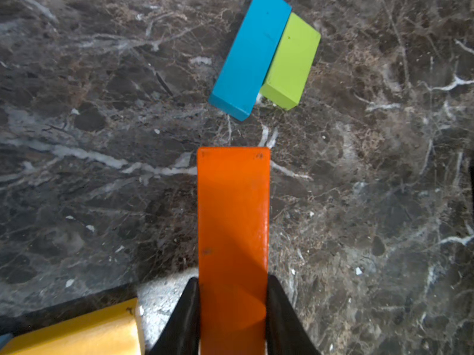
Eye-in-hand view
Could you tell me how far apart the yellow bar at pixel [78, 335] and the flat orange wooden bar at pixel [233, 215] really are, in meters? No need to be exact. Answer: They're about 0.10 m apart.
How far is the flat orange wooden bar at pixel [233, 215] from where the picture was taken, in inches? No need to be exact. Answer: Approximately 3 in.
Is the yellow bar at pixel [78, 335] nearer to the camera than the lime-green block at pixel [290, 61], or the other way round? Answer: It's the yellow bar.
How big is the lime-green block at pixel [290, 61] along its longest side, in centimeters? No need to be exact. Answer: around 6 cm
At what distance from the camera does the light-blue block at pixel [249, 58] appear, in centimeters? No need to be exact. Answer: The camera is 14 cm from the light-blue block at pixel [249, 58].
